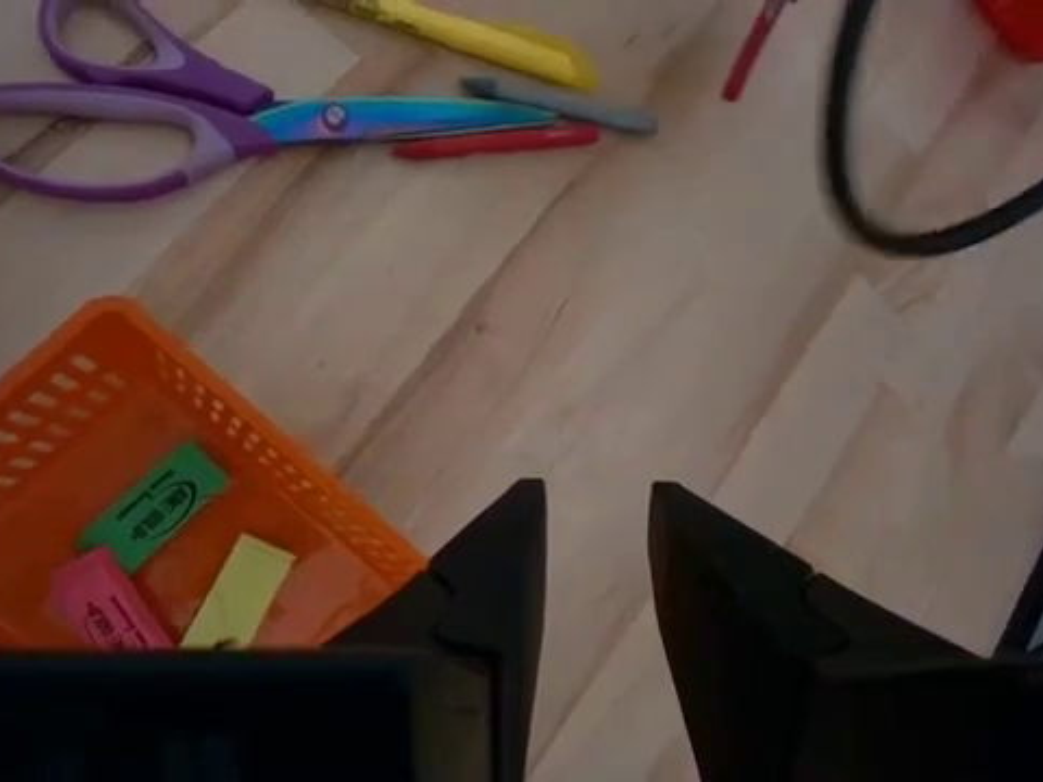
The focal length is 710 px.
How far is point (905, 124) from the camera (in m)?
0.374
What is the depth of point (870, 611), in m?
0.065
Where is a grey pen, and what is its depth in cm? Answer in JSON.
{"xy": [559, 105], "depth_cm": 29.1}
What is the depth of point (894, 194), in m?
0.368
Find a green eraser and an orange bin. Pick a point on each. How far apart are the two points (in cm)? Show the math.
Green eraser: at (153, 511), depth ≈ 22.9 cm
Orange bin: at (103, 392), depth ≈ 22.1 cm
Difference in the image plane ≈ 4.1 cm
Depth difference = 22.9 - 22.1 = 0.8 cm
Straight-line distance = √(difference in the image plane² + depth difference²) = √(4.1² + 0.8²) = 4.2 cm
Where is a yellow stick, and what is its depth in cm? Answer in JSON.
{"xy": [472, 40], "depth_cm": 28.0}
